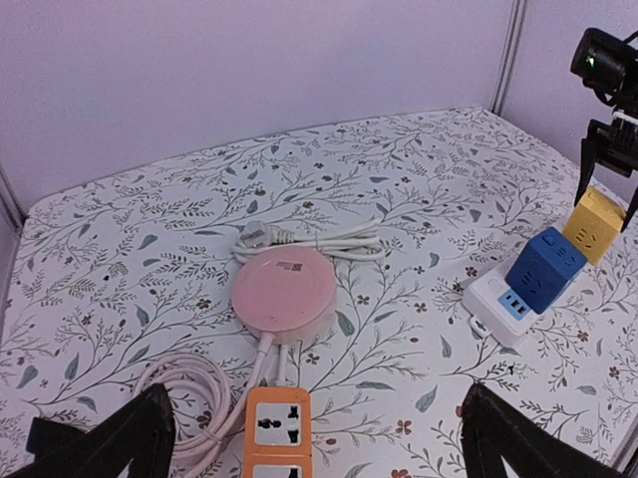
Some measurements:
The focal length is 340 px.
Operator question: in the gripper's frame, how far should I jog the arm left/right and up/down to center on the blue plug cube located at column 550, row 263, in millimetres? right by 224 millimetres, then down by 53 millimetres
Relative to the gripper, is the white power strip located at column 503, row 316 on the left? no
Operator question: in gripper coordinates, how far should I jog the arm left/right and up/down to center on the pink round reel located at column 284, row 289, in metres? left by 0.030 metres, then down by 0.089 metres
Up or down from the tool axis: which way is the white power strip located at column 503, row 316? down
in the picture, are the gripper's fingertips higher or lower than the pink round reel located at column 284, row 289 lower
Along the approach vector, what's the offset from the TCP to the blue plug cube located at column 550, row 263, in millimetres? 175 millimetres
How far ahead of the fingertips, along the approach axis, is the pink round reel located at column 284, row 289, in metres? 0.198 metres
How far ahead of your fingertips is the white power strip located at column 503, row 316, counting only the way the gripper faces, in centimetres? 17.6 centimetres
